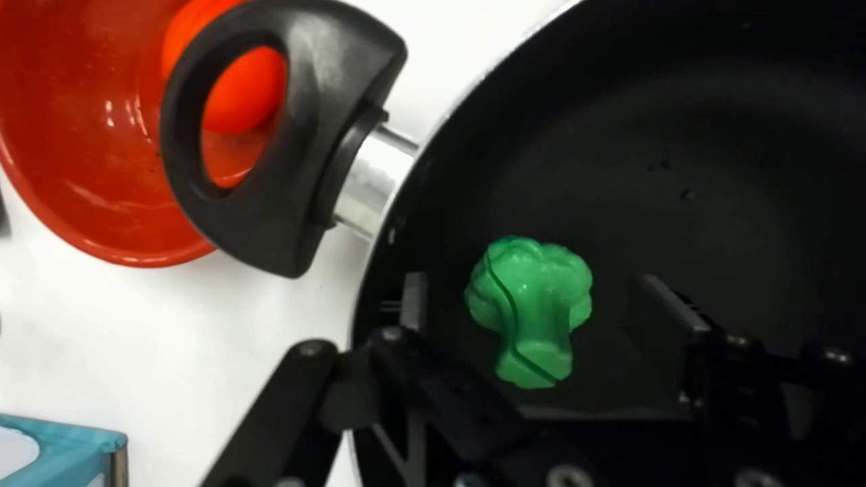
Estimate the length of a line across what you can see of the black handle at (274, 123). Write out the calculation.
Physical size ≈ 5.7 cm
Endpoints: (170, 77), (353, 159)
Size in pixels = √((353 - 170)² + (159 - 77)²) = 201 px
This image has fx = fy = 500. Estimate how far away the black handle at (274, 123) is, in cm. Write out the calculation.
Distance from the camera = focal length × physical size / size in pixels = 500 × 5.7 / 201 = 14.2 cm
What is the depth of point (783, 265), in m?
0.206
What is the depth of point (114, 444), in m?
0.300
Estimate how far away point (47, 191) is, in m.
0.231
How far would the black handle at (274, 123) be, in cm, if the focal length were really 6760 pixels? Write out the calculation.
Distance from the camera = focal length × physical size / size in pixels = 6760 × 5.7 / 201 = 191.7 cm
